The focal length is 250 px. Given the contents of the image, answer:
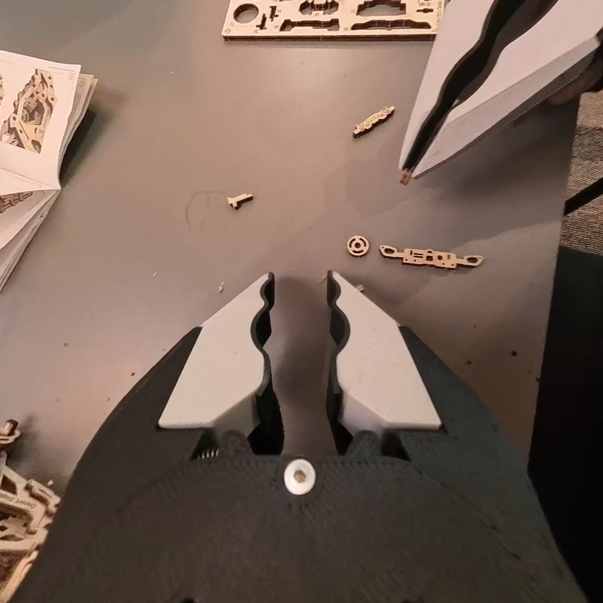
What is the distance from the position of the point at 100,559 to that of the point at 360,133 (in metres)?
0.21

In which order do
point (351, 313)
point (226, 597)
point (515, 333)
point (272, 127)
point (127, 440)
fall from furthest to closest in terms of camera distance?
point (272, 127)
point (515, 333)
point (351, 313)
point (127, 440)
point (226, 597)

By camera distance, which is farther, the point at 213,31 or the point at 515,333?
the point at 213,31

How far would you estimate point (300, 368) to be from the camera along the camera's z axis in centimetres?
14.6

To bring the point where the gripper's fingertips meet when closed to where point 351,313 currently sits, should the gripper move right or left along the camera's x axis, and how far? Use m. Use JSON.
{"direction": "right", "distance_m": 0.020}

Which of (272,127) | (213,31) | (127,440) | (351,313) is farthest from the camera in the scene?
(213,31)

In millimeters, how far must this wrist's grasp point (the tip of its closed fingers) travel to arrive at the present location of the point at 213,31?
226

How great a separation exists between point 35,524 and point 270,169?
23.5 centimetres

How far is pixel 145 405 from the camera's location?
0.07 metres

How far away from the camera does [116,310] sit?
0.17 m

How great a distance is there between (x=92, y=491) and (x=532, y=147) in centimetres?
25.5

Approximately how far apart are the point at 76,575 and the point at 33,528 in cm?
14.5

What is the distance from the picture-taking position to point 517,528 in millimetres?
46

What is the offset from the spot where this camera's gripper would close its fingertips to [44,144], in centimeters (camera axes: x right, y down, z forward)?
(-18.7, -9.8, 3.2)

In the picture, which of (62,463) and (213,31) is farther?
(213,31)

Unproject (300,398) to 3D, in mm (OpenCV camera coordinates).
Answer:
(-1, 55, 143)

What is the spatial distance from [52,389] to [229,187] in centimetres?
17.2

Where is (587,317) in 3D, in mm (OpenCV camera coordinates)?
(155, 9, 137)

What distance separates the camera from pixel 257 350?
0.08 m

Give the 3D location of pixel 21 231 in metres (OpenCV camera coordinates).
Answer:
(-0.199, -0.050, 0.180)

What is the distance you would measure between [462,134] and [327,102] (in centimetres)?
11.4

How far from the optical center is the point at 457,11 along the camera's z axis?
0.345 ft

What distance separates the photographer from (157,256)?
0.17 metres

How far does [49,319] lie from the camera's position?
0.17 m

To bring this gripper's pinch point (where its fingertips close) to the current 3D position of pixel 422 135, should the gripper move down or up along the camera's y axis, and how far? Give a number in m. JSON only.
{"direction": "up", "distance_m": 0.063}

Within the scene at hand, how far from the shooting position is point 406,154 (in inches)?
4.96
